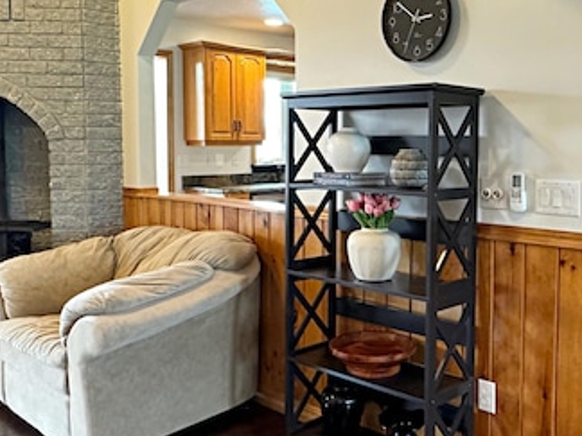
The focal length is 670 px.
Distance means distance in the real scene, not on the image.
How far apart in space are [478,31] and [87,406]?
213cm

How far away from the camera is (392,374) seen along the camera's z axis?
2.56 m

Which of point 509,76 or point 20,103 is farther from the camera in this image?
point 20,103

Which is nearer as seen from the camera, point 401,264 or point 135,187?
point 401,264

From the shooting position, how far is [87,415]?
288 cm

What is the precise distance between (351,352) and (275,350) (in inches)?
37.4

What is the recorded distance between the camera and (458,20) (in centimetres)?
247

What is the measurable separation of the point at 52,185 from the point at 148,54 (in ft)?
3.29

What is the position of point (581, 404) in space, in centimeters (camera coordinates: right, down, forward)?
(99, 64, 223)

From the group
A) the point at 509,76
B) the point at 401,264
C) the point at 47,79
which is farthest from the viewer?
the point at 47,79

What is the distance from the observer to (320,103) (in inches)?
107

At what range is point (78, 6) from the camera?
14.0 feet

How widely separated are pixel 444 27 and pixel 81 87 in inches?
103

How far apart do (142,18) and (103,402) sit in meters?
2.40

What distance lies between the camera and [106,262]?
398 centimetres

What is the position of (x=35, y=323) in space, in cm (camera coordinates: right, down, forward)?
(-119, 49, 343)

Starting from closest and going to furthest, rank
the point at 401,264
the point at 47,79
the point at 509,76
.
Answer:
the point at 509,76 < the point at 401,264 < the point at 47,79

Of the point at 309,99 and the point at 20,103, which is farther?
the point at 20,103

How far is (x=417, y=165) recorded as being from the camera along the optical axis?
7.92ft

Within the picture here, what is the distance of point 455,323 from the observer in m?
2.44

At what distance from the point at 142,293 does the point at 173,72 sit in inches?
113

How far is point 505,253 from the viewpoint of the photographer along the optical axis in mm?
2406

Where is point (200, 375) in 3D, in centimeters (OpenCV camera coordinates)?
(-40, 71, 320)
